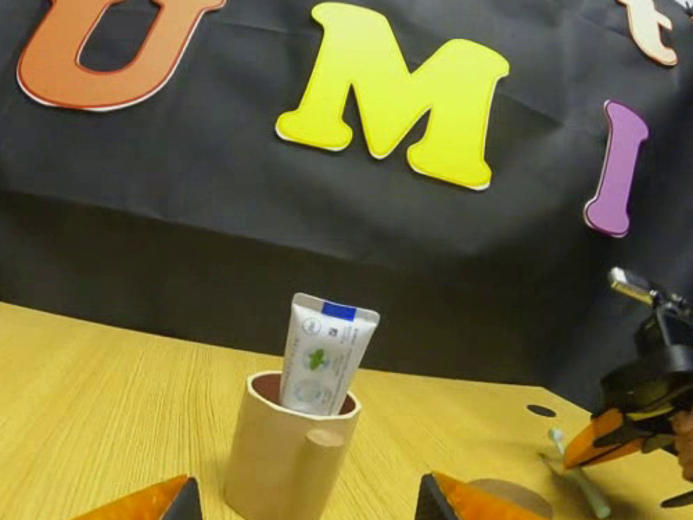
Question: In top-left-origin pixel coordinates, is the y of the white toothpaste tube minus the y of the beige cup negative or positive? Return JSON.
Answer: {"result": "negative"}

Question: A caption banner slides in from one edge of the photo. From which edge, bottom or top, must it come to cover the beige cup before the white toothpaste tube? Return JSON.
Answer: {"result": "bottom"}

